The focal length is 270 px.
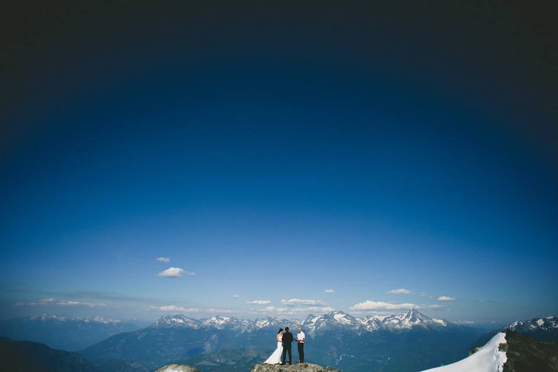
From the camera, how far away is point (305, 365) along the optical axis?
90.1ft

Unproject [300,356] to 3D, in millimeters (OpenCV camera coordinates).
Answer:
(2202, 17703, 27875)

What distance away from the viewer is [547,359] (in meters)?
33.9

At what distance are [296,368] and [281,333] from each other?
3634 mm

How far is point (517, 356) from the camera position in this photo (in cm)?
3134

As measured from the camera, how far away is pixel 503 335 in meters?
36.2

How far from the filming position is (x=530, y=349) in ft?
110

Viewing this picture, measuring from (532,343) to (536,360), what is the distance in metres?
3.33

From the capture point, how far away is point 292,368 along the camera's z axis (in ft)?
89.6

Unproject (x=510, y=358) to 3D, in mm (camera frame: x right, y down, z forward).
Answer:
(26691, 19977, 31031)

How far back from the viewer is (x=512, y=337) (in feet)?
113

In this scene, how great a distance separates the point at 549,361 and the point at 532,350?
105 inches

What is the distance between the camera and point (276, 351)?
100 ft

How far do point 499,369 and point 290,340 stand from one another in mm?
25174

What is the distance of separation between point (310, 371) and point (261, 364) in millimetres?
5366

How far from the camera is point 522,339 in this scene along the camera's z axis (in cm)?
3419

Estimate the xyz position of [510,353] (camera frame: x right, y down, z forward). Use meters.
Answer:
(27.24, 19.72, 31.59)

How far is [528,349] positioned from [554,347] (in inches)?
306
